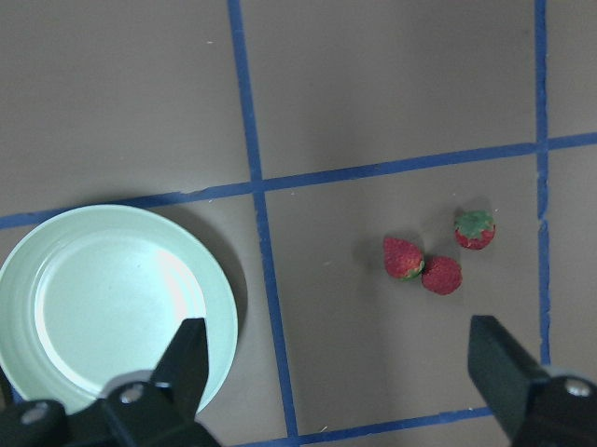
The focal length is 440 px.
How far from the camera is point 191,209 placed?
0.33 m

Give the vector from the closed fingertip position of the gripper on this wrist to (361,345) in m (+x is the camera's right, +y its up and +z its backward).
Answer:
(0.035, -0.066, -0.209)

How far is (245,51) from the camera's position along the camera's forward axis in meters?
0.31

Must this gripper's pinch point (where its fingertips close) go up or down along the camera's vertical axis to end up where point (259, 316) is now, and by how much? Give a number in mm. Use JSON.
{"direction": "down", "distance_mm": 37}

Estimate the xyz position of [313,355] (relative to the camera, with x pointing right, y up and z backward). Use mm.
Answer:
(7, -111, -365)

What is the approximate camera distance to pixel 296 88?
320 millimetres

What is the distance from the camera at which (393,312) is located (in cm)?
36.6

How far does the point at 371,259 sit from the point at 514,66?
0.19m

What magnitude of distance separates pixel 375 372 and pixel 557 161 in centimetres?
23.3

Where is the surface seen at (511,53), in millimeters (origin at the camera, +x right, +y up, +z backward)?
(159, 130, -336)

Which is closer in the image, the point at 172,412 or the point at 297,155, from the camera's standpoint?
the point at 172,412

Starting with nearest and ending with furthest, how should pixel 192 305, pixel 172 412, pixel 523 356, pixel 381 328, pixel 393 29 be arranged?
pixel 172 412, pixel 523 356, pixel 393 29, pixel 192 305, pixel 381 328

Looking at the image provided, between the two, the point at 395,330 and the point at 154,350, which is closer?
the point at 154,350

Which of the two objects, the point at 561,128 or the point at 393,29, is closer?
the point at 393,29

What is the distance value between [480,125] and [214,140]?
207 mm

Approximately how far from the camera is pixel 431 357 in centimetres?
37.9

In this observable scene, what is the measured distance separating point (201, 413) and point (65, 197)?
0.664 feet

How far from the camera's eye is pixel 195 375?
0.13 meters

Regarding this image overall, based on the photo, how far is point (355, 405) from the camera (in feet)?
1.24

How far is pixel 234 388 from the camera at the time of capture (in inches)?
14.22

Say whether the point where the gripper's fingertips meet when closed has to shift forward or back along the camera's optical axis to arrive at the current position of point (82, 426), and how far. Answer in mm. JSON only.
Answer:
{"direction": "back", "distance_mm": 62}

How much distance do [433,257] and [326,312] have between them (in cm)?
9.9

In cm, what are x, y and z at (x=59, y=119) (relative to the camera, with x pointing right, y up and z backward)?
(-17.3, 7.2, -30.6)

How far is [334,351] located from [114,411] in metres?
0.29

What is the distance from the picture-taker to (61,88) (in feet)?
0.99

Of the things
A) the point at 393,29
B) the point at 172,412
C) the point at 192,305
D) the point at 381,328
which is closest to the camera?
the point at 172,412

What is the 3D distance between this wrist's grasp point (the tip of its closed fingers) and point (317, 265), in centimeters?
19.0
